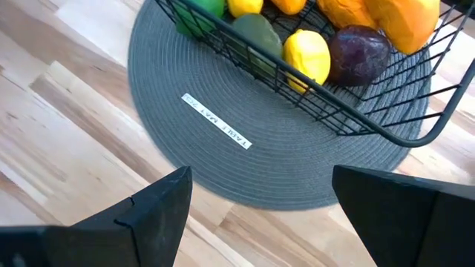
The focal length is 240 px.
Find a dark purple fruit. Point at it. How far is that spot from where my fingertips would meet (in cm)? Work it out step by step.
Where the fingertips would meet: at (265, 175), depth ≈ 10.9 cm
Dark purple fruit: at (358, 54), depth ≈ 24.0 cm
Ahead = object depth - fingertip depth = 24.0 - 10.9 = 13.1 cm
Right of the fingertips ≈ 10.6 cm
Down from the fingertips ≈ -9.9 cm
Total distance = √(ahead² + right² + down²) = √(13.1² + 10.6² + (-9.9)²) = 19.5 cm
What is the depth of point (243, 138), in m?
0.28
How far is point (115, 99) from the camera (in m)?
0.28
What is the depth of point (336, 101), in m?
0.16
